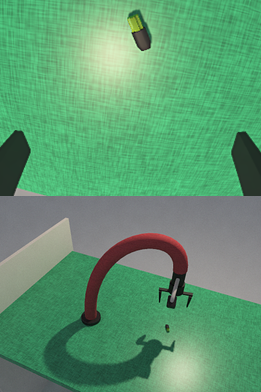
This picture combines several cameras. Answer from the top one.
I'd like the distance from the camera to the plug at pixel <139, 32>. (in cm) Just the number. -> 22.4
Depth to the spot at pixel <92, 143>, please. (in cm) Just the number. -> 33.0
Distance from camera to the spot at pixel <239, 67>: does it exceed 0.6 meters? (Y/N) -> N.
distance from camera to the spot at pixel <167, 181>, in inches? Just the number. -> 14.7
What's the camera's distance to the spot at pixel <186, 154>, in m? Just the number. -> 0.334
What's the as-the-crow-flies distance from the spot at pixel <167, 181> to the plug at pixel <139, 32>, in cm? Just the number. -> 25.9
